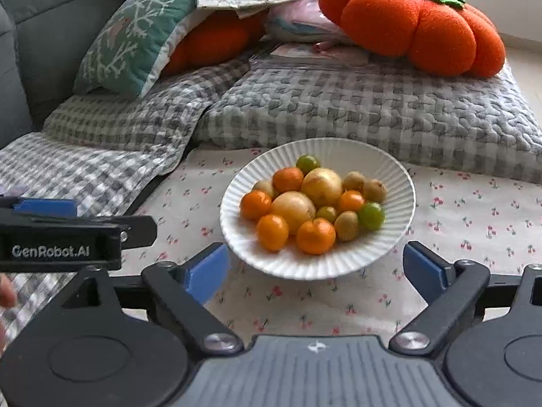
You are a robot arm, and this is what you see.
To get the white ribbed plate at (399, 180) more centred, should the arm rotate the camera a bit left?
(A) yes (B) no
(B)
In a per-half count of items, which half's total, left or right, does the grey quilted checked cushion at (362, 110) add to?
(A) left (B) right
(B)
